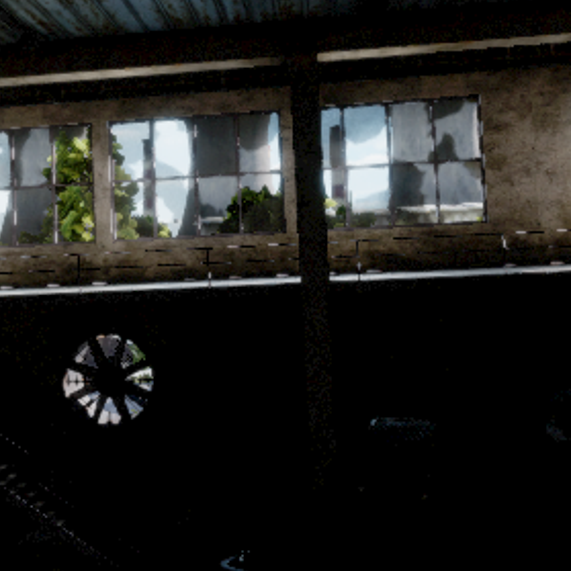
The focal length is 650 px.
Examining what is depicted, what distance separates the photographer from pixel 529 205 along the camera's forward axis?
13.5m

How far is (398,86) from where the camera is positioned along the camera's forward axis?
44.0 feet

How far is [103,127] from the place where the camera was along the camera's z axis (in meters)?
13.7

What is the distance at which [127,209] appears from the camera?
3118 centimetres

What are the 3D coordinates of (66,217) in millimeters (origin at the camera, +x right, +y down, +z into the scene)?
(-10757, -3442, 31029)

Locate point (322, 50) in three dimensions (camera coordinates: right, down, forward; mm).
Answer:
(568, -3896, 10426)

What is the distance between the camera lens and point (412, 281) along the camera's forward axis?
36.9ft

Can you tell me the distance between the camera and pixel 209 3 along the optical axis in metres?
12.3

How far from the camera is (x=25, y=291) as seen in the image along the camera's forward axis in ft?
41.4

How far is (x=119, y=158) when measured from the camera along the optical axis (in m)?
31.3

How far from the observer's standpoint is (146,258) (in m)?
13.8

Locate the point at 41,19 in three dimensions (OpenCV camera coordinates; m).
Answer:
(-4.96, -5.43, 12.49)
